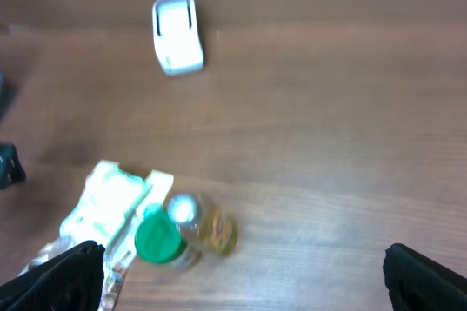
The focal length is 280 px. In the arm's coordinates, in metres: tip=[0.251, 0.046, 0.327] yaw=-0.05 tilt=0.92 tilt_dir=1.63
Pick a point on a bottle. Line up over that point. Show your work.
Bottle: pixel (206, 225)
Where the gripper would land: (285, 291)
Gap right in the picture ~ -0.079 m
Gap up in the picture ~ 0.063 m
Picture right, in the arm's axes = (cos(yaw), sin(yaw)) = (cos(-0.05), sin(-0.05)) = (0.999, -0.050)
Picture up, in the arm's axes = (-sin(yaw), cos(yaw)) = (0.050, 0.999)
Move = gap right * picture right + gap up * picture up = -0.079 * (0.999, -0.050) + 0.063 * (0.050, 0.999) = (-0.076, 0.067) m
Target = tip + move = (0.251, 0.046) + (-0.076, 0.067) = (0.175, 0.113) m
Distance to move = sqrt((-0.076)**2 + 0.067**2) = 0.101 m
Lined up to begin with (within 0.02 m)? 0.101 >= 0.02, so no
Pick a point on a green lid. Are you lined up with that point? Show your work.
Green lid: pixel (160, 244)
Where the gripper would land: (285, 291)
Gap right in the picture ~ -0.151 m
Gap up in the picture ~ 0.051 m
Picture right, in the arm's axes = (cos(yaw), sin(yaw)) = (cos(-0.05), sin(-0.05)) = (0.999, -0.050)
Picture up, in the arm's axes = (-sin(yaw), cos(yaw)) = (0.050, 0.999)
Move = gap right * picture right + gap up * picture up = -0.151 * (0.999, -0.050) + 0.051 * (0.050, 0.999) = (-0.148, 0.058) m
Target = tip + move = (0.251, 0.046) + (-0.148, 0.058) = (0.103, 0.104) m
Distance to move = sqrt((-0.148)**2 + 0.058**2) = 0.159 m
Lined up (within 0.02 m)? 0.159 >= 0.02, so no
